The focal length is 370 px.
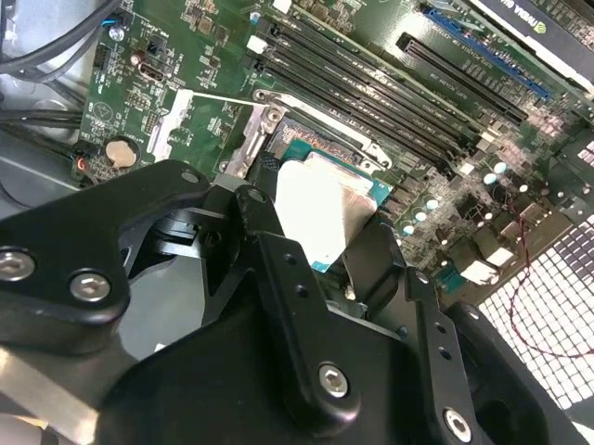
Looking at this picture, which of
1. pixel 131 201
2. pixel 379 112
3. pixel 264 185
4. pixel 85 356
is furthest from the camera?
pixel 379 112

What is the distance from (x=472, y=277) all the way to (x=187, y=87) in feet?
0.778

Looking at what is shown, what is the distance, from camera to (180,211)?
0.323 feet

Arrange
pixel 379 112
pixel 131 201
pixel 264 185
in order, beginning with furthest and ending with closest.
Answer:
pixel 379 112, pixel 264 185, pixel 131 201

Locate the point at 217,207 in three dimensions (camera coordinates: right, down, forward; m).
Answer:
(-0.023, -0.004, 0.108)

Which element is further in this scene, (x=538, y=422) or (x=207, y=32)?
(x=207, y=32)

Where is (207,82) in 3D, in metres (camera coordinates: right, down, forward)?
(-0.053, -0.084, 0.223)

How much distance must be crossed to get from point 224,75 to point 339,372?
0.199 m

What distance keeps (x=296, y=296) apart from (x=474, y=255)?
0.759 feet

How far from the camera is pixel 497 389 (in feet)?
0.312

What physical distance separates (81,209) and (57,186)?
219mm

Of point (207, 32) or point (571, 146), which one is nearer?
point (207, 32)

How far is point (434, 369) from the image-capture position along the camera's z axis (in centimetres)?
7.8

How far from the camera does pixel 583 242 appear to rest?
0.224 m

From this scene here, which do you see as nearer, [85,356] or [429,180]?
[85,356]

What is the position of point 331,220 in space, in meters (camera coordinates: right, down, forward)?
(0.015, 0.000, 0.149)

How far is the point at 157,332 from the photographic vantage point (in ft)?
0.699

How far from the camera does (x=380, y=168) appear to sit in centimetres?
25.0

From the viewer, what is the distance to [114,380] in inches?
2.27

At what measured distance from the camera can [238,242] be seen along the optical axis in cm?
9.9

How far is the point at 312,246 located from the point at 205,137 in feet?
0.420

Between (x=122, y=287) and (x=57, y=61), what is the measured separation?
23.6 centimetres

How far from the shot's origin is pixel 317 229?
0.494ft
